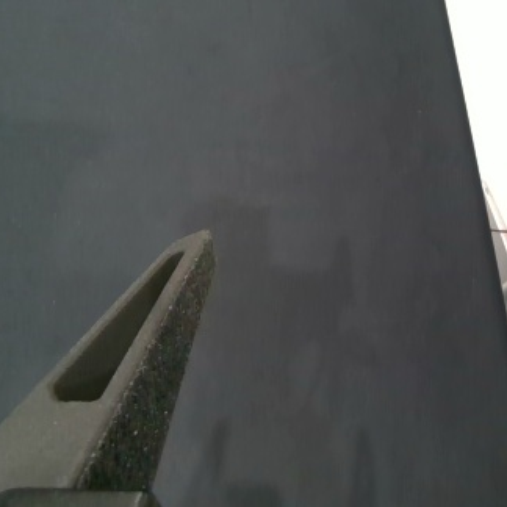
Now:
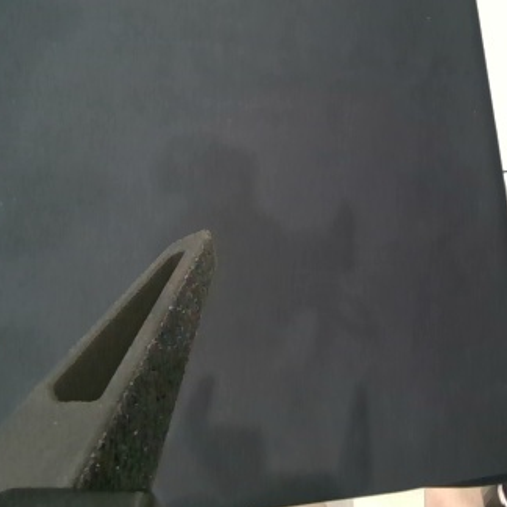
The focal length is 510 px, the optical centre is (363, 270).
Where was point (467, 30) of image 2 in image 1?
[455, 120]
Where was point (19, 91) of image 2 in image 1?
[59, 206]
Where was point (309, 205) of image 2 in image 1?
[315, 293]
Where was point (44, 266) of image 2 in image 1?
hidden
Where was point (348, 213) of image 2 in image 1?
[351, 298]
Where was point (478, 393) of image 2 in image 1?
[480, 464]
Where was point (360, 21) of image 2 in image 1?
[358, 120]
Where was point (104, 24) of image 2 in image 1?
[131, 141]
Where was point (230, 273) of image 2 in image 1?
[245, 359]
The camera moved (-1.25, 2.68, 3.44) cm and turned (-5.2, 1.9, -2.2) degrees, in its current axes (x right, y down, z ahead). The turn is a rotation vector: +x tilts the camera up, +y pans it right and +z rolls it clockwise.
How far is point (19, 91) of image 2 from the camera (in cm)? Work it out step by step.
Match in image 1: (59, 206)
Lens distortion: small
Corrected for the turn = (59, 206) rotated by (5.2, -1.9, 2.2) degrees = (34, 144)
Disparity in y = 144 - 91 = 53 px
Pixels from centre = 144 - 270 = -126 px
Depth = (focal length × move down - pixels from centre × move ahead) / disparity = (510 × 2.68 - (-126) × 3.44) / 53 = (1366.8 - (-433.44)) / 53 = 1800.24 / 53 = 34.0 cm
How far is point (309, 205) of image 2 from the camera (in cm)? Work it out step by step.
Match in image 1: (315, 293)
Lens distortion: small
Corrected for the turn = (315, 293) rotated by (5.2, -1.9, 2.2) degrees = (298, 244)
Disparity in y = 244 - 205 = 39 px
Pixels from centre = 244 - 270 = -26 px
Depth = (focal length × move down - pixels from centre × move ahead) / disparity = (510 × 2.68 - (-26) × 3.44) / 39 = (1366.8 - (-89.44)) / 39 = 1456.24 / 39 = 37.3 cm
